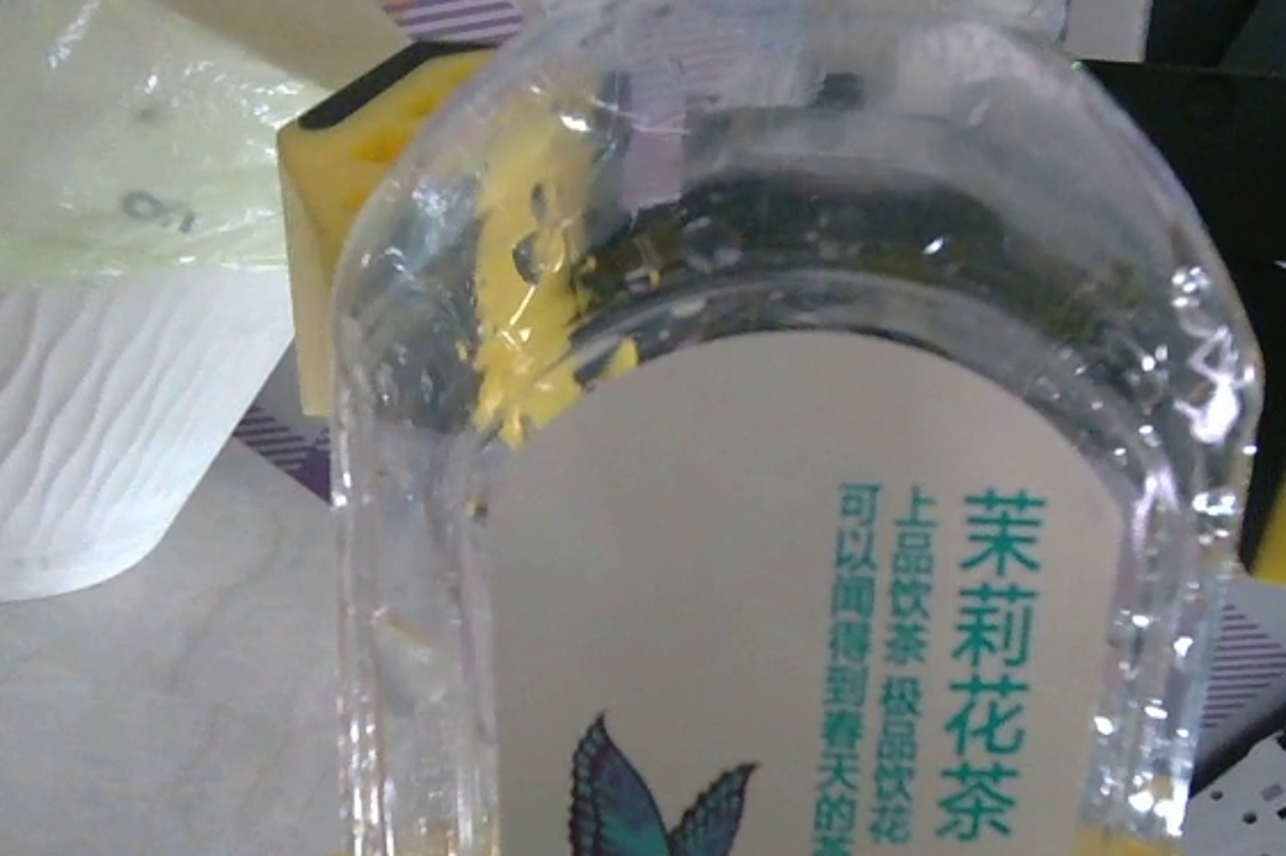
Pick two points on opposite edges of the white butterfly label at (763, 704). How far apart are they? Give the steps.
Actual size: about 3.8 cm
Edge pixels: (497, 704), (1099, 704)
Size in the image = 1099 - 497 = 602 px
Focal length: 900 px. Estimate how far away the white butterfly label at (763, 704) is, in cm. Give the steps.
Distance = focal length * actual size / size in the image = 900 * 3.8 / 602 = 5.7 cm
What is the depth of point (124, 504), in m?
0.43
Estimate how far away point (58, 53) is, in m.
0.27
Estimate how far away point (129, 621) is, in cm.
46.2
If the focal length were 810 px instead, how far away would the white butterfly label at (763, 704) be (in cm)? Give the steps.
Distance = focal length * actual size / size in the image = 810 * 3.8 / 602 = 5.1 cm
